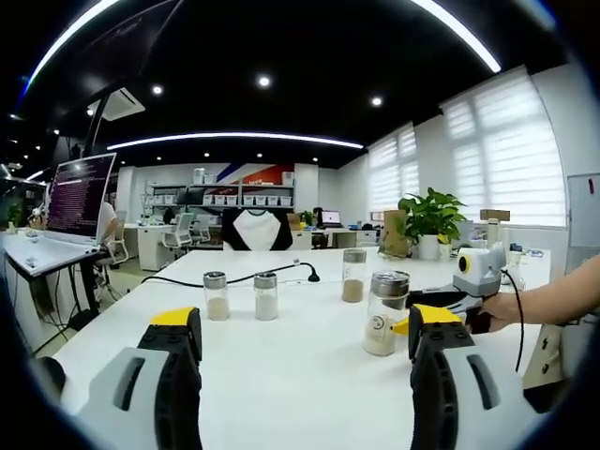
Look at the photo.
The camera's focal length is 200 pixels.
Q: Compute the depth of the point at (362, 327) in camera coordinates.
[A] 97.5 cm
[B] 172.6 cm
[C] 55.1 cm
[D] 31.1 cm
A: D
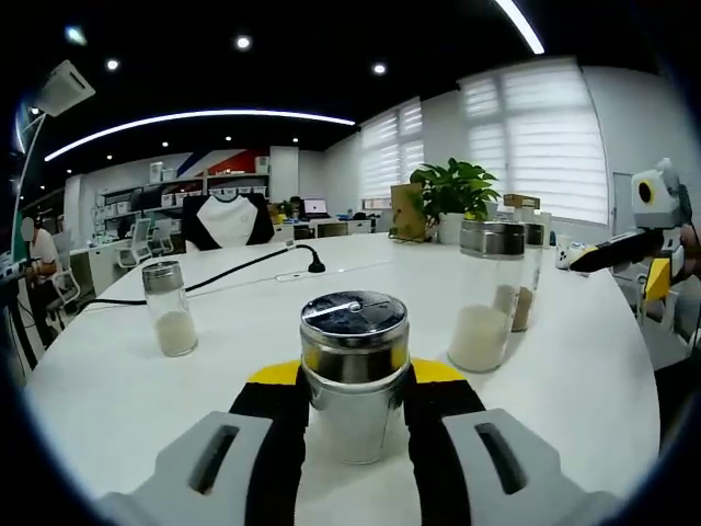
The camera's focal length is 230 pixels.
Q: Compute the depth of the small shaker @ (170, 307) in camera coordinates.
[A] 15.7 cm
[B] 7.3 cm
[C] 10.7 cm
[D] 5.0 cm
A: A
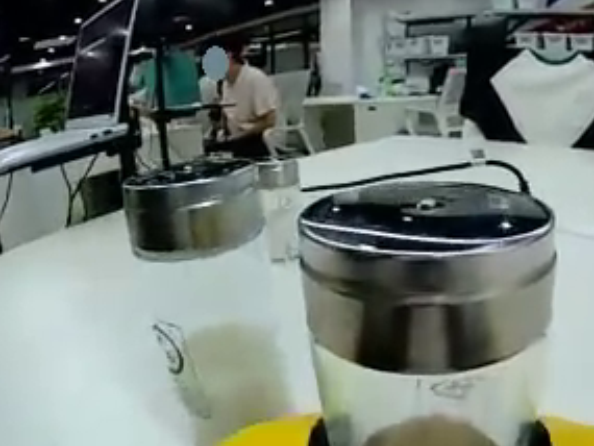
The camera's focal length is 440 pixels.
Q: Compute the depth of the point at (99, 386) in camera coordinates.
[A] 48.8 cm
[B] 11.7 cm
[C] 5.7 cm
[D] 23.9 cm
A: D
